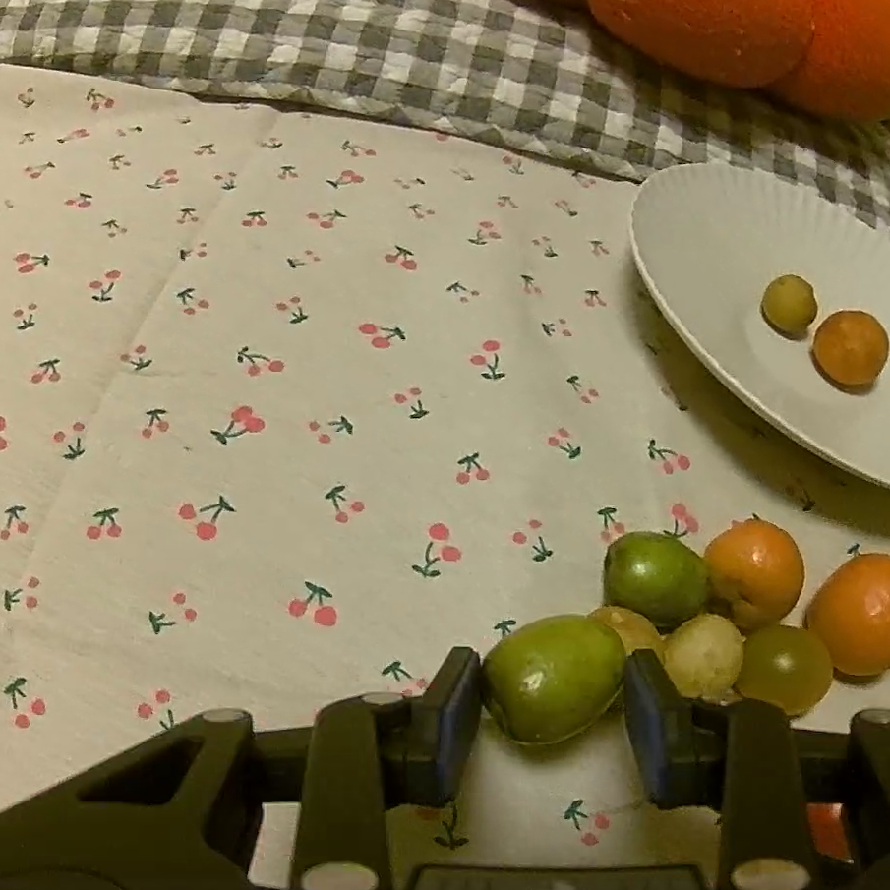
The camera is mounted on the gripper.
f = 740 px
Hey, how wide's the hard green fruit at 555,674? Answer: Approximately 33 mm.
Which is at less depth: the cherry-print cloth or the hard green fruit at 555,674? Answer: The hard green fruit.
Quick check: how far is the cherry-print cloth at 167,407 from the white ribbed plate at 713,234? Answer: Approximately 263 mm.
